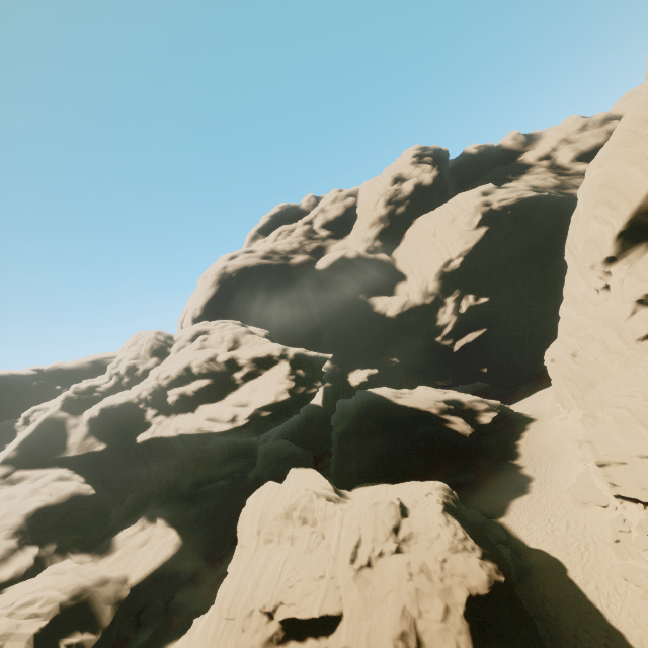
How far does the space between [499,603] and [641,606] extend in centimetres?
731

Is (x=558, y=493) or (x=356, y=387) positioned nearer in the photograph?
(x=558, y=493)

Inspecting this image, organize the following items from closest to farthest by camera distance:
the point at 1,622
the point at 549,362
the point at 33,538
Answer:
the point at 1,622
the point at 33,538
the point at 549,362

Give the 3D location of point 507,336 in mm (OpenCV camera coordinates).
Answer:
(36052, 2483, 63562)

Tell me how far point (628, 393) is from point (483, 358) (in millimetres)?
43947

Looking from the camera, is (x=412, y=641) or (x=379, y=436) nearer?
(x=412, y=641)

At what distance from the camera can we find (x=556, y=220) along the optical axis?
6362 cm

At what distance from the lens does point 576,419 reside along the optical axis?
105ft

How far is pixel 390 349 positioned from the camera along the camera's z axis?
225 ft

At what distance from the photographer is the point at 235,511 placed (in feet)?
113

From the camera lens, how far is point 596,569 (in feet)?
56.4

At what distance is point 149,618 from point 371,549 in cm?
2055

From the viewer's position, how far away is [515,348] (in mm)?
62844

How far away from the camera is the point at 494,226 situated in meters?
64.1

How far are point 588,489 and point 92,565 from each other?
3777cm

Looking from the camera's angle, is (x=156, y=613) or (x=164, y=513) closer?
(x=156, y=613)

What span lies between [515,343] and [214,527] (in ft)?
194

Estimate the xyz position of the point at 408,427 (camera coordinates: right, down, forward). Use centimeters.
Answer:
(925, 1135, 3544)

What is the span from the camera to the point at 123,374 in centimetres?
4544

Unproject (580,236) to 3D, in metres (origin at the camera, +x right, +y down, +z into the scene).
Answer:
(24.62, -8.40, 31.08)

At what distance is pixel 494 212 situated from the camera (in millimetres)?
65688

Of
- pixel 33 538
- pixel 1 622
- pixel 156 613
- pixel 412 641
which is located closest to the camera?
pixel 412 641

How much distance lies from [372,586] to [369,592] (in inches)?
15.6
